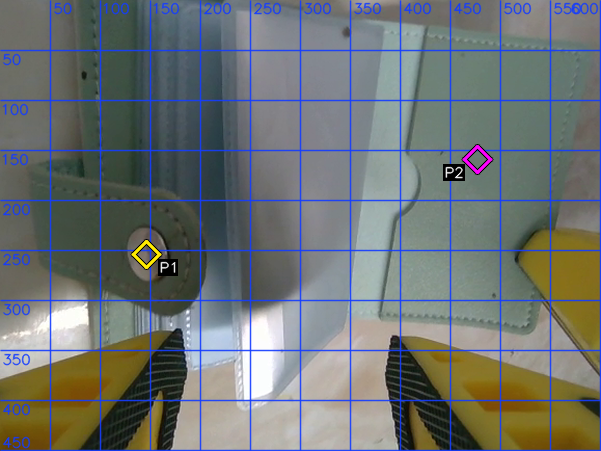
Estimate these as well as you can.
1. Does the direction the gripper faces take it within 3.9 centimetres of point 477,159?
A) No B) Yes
A
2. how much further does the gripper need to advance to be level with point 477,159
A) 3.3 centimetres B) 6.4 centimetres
B
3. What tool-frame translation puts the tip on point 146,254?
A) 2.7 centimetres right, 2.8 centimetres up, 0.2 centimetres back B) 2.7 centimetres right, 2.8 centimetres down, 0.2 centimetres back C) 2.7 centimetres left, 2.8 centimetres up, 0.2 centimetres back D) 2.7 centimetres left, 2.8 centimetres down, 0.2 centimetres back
C
